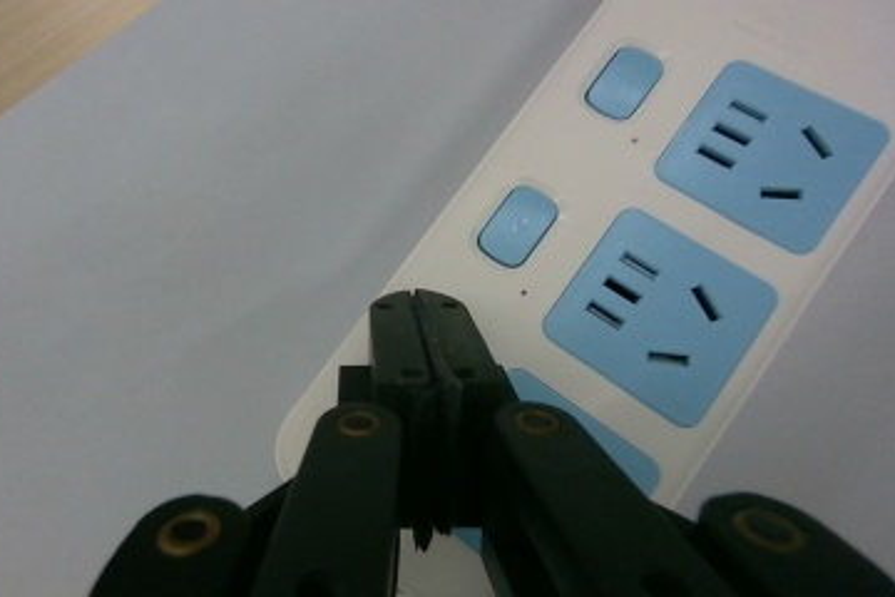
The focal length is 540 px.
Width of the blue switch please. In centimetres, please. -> 1.1
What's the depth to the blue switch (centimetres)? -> 11.7
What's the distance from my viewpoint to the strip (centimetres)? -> 11.4
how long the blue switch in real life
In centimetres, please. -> 1.8
